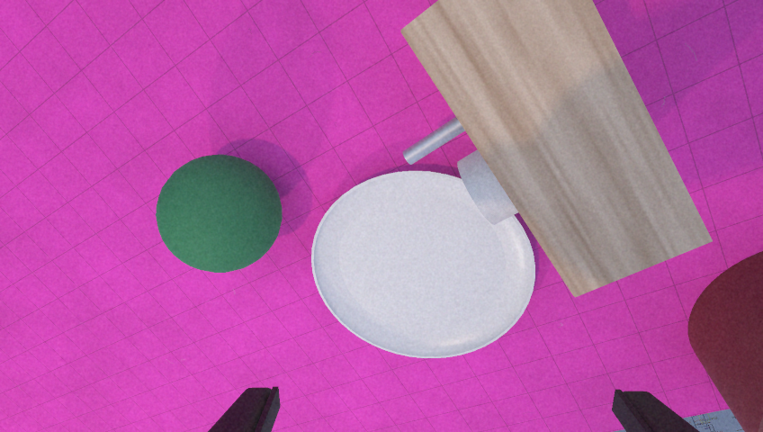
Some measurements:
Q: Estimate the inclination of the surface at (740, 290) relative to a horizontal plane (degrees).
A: 89
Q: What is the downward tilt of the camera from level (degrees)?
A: 61
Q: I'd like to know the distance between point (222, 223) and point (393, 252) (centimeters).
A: 10.7
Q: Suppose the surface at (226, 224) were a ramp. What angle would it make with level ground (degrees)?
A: 36
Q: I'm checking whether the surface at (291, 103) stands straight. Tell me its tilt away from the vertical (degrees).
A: 90
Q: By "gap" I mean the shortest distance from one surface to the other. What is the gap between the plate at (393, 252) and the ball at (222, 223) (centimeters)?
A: 2.2
